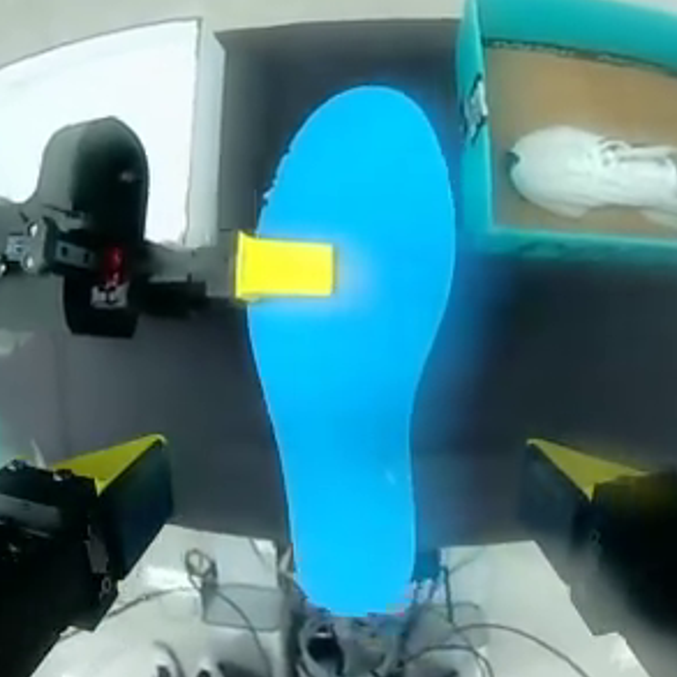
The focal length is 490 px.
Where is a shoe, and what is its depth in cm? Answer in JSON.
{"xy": [576, 172], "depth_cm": 49.9}
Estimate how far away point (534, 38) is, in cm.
55.5
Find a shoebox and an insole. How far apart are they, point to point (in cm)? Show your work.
Shoebox: pixel (622, 70), depth: about 57.5 cm
Insole: pixel (359, 186), depth: about 21.2 cm
Gap across the image: about 45.6 cm
Depth gap = 57.5 - 21.2 = 36.3 cm
Straight-line distance = sqrt(gap across the image^2 + depth gap^2) = sqrt(45.6^2 + 36.3^2) = 58.3 cm
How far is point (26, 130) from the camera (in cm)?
56.5
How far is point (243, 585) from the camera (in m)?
1.23
